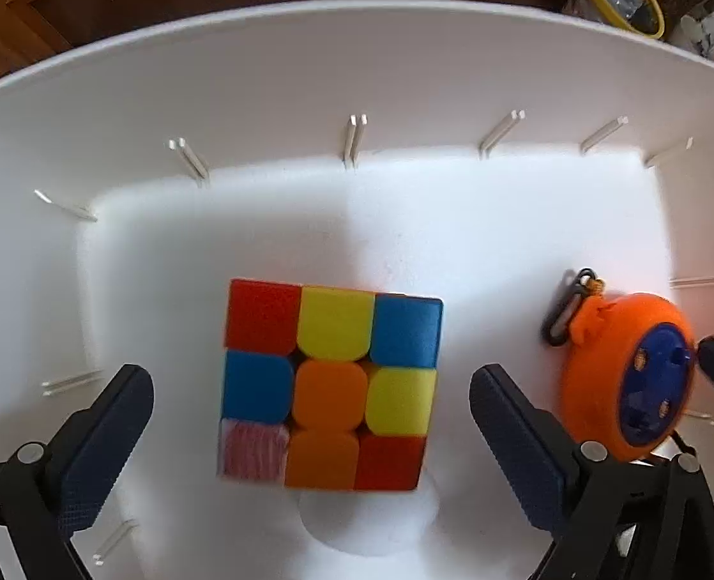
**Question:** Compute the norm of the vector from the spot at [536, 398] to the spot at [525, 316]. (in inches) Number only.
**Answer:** 1.5

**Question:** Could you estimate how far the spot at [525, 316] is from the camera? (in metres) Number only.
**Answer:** 0.157

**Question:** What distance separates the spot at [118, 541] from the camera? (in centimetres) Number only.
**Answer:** 12.1

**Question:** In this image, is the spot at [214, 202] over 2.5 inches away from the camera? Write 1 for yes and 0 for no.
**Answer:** 1

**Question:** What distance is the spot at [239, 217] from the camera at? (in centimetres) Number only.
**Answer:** 14.3

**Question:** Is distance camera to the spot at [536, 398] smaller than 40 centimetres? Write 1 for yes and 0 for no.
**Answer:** 1

